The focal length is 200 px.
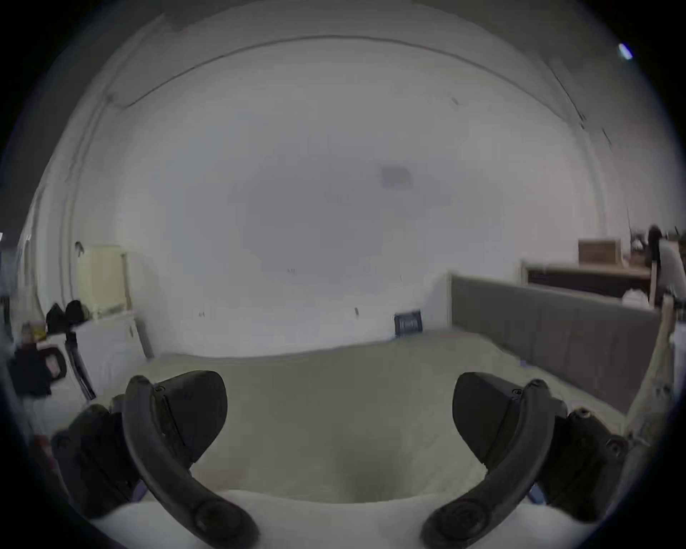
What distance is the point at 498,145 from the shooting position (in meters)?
1.18

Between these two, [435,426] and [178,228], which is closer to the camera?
[435,426]

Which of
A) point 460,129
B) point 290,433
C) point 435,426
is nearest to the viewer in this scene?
point 435,426

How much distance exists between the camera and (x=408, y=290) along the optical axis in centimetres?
116.8

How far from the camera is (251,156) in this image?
106.8cm

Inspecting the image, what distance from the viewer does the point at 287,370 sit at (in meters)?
0.92

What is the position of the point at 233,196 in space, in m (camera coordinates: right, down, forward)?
(-0.671, -0.479, 1.070)

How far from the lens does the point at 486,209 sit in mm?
1184

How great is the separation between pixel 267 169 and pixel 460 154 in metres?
1.35

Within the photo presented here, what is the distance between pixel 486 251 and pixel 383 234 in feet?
2.56

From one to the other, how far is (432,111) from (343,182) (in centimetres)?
99.6

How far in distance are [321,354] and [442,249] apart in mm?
965

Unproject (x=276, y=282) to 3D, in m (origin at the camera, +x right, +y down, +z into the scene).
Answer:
(-0.375, 0.043, 1.108)

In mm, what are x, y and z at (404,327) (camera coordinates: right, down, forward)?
(377, 320, 1182)

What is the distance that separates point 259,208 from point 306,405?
103.4cm

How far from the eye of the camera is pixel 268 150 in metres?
1.07

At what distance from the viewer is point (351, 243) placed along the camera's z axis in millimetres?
1131

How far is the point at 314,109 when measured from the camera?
1072mm

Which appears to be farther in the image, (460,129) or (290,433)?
(460,129)

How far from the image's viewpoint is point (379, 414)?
52.8 cm

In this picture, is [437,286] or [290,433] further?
[437,286]

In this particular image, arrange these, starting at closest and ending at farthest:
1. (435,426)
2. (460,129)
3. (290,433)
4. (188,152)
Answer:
(435,426) → (290,433) → (188,152) → (460,129)

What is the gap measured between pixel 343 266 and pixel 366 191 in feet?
1.53
